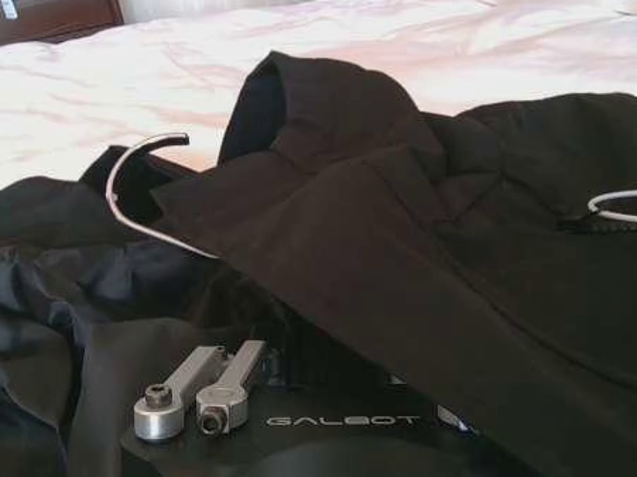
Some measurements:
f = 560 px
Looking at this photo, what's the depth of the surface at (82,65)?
around 1.049m
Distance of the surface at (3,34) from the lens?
around 2.464m
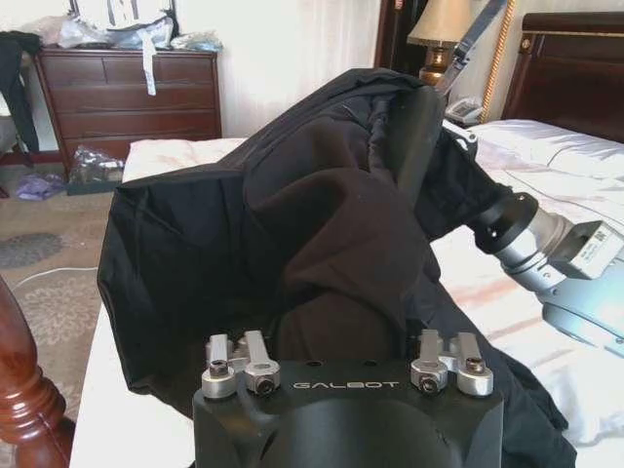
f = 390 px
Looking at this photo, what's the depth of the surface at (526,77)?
around 2.186m
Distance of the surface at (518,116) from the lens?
around 2.267m
